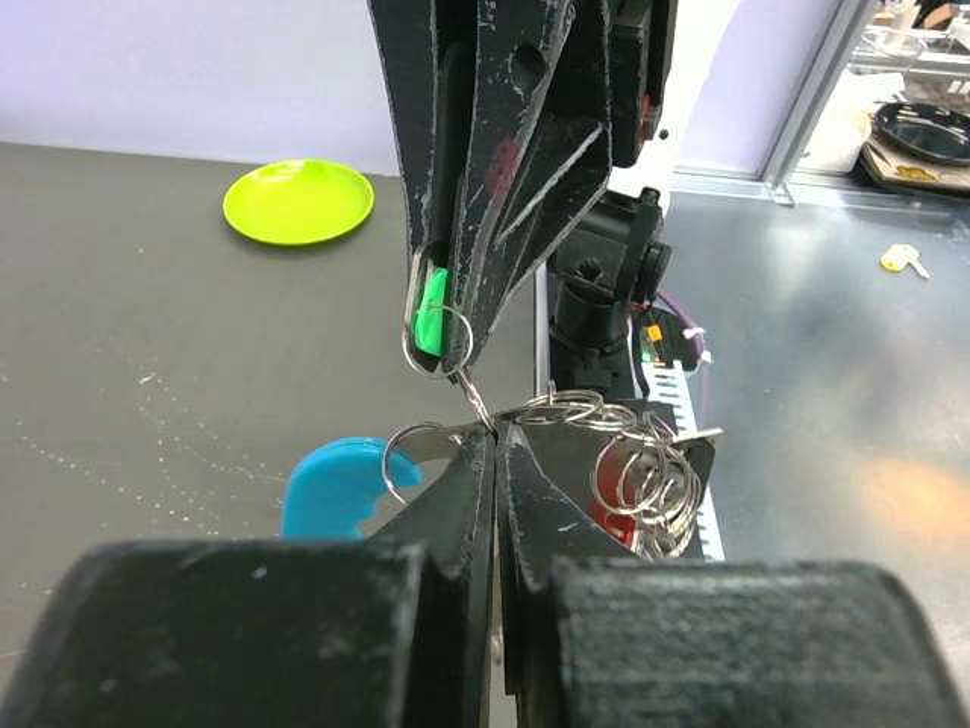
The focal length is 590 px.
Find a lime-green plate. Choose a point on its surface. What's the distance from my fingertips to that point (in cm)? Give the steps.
Where the fingertips would meet: pixel (496, 441), depth: about 14.9 cm
Lime-green plate: pixel (300, 200), depth: about 63.5 cm
Forward = object depth - fingertip depth = 63.5 - 14.9 = 48.6 cm
Right of the fingertips: about -20.7 cm
Down from the fingertips: about -19.6 cm
Distance = sqrt(forward^2 + right^2 + down^2) = sqrt(48.6^2 + (-20.7)^2 + (-19.6)^2) = 56.3 cm
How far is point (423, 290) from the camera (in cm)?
15.0
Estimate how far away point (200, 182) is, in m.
0.654
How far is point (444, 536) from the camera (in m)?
0.080
